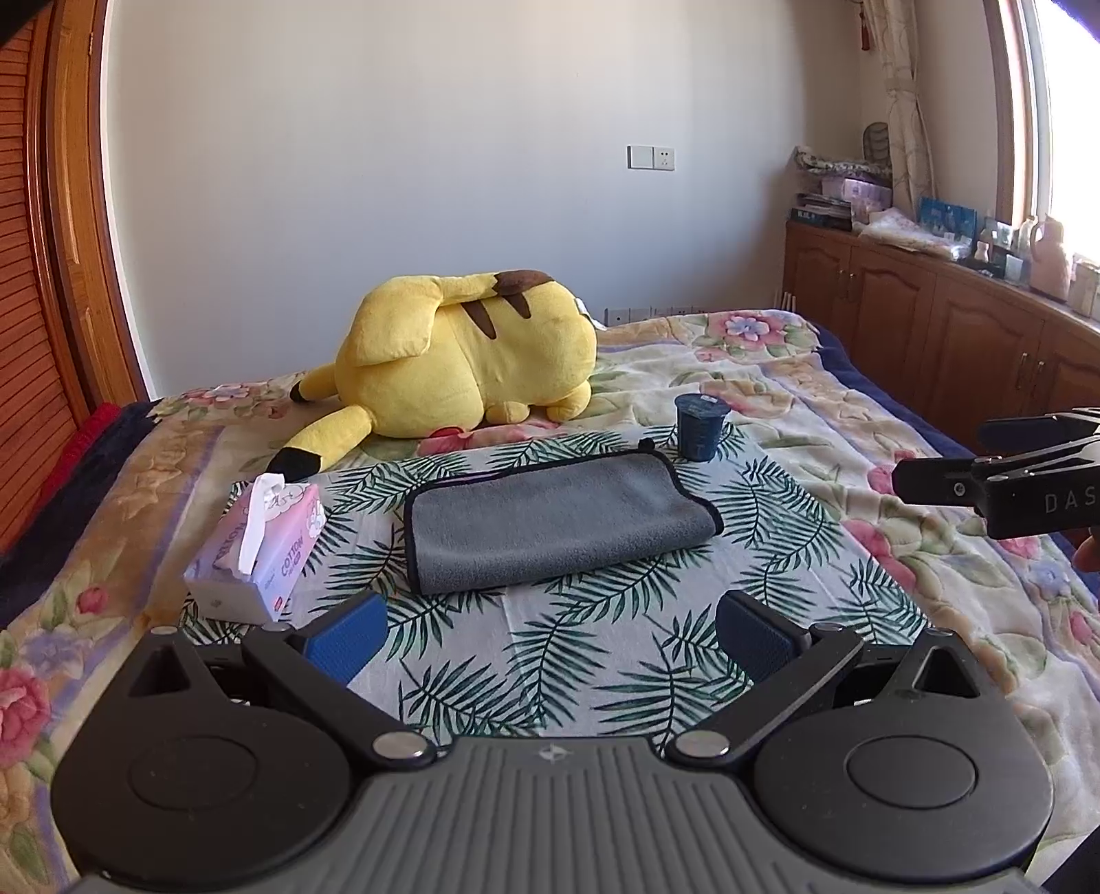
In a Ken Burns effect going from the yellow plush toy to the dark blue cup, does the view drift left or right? right
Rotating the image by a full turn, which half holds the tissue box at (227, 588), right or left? left
